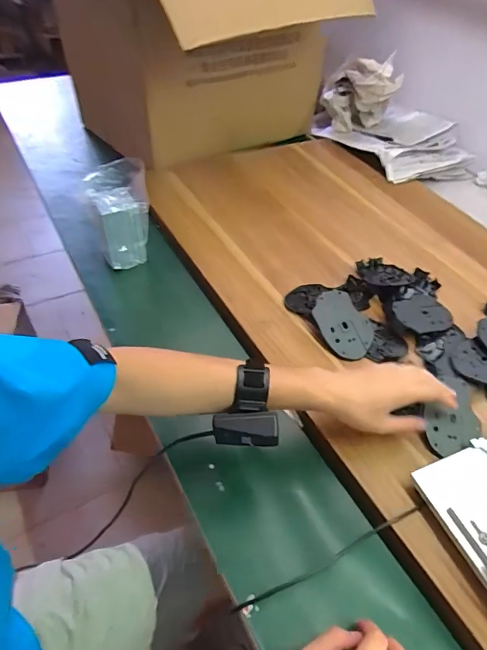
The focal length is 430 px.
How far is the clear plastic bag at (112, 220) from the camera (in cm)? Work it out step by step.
Opposite edges: (110, 162), (134, 267)
Real span ≈ 17.7 cm
Apparent span = sqrt((134 - 110)^2 + (267 - 162)^2) = 108 px
Depth = focal length * real span / apparent span = 430 * 17.7 / 108 = 70.5 cm
